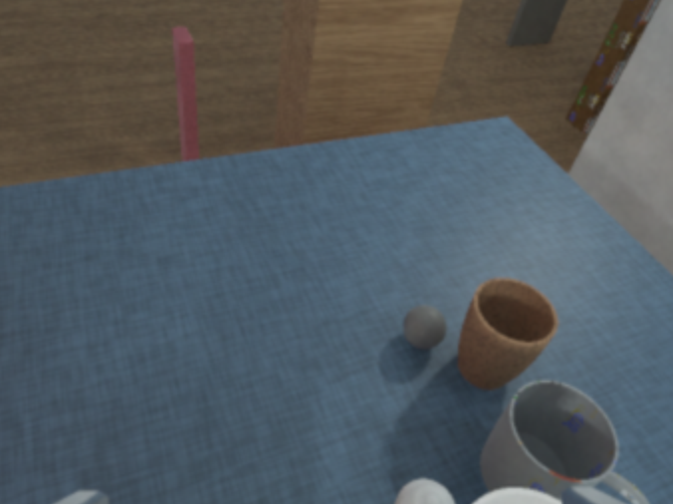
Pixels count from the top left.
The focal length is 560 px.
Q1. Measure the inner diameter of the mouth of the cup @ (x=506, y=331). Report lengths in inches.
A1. 2.5 in

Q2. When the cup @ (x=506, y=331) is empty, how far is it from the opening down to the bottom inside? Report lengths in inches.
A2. 3.1 in

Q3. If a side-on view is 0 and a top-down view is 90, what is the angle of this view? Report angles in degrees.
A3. 46 deg

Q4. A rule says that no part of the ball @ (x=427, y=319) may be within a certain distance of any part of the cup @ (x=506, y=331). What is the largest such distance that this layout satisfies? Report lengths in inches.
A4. 0.5 in

